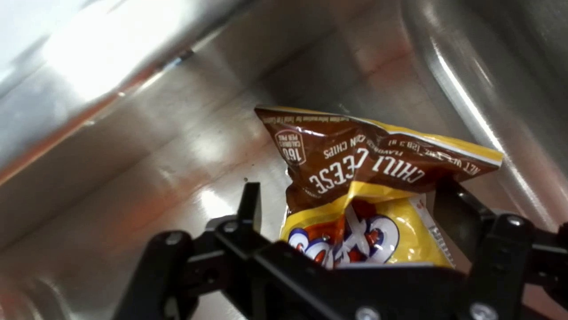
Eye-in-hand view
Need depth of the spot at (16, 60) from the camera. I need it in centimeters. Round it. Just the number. 13
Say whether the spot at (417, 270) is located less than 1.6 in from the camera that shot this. No
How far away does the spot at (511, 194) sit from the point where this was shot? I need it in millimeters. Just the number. 179
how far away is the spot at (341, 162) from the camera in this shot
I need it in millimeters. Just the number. 147
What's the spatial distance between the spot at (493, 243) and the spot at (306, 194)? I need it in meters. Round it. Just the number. 0.08
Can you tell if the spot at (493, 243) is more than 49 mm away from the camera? Yes
